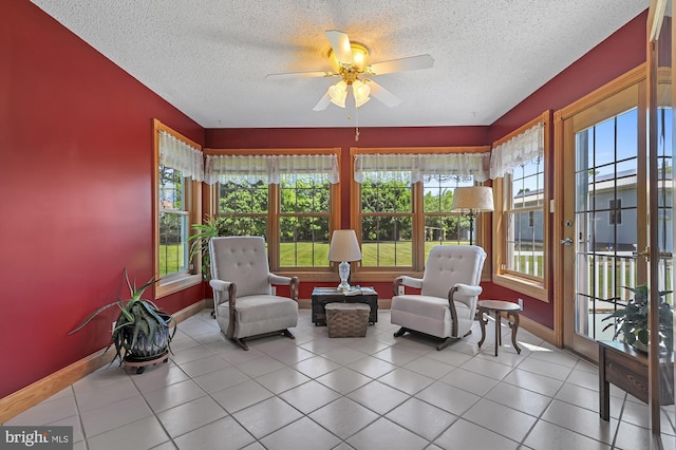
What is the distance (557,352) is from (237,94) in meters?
3.99

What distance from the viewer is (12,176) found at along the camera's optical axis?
1.83m

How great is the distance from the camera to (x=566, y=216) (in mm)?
2779

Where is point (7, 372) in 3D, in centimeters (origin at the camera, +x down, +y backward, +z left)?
(87, -180, 195)

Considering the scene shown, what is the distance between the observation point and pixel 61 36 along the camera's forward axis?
2.16 meters

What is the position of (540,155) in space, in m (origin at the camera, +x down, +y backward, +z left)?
(-0.70, -3.08, -2.04)

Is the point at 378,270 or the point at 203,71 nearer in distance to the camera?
the point at 203,71

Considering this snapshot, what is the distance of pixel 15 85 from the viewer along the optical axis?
1853 mm

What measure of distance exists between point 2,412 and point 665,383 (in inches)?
129

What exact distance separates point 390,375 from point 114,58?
340 centimetres

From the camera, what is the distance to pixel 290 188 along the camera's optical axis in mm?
4398

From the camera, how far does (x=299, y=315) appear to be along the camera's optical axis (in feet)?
12.9

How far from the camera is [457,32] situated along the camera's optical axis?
7.28ft

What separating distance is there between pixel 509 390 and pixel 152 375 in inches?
101

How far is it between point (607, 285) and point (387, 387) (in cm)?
193

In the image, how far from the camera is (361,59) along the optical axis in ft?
7.58

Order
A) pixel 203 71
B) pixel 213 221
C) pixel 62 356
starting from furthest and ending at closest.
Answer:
pixel 213 221 > pixel 203 71 > pixel 62 356

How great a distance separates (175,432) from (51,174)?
1.86 m

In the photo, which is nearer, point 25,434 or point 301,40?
point 25,434

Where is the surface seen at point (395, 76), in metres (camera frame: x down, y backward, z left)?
(-1.39, -2.85, -0.54)

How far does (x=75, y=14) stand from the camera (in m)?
2.04

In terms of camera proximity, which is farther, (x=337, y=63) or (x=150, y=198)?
(x=150, y=198)

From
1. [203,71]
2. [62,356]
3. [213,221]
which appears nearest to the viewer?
[62,356]
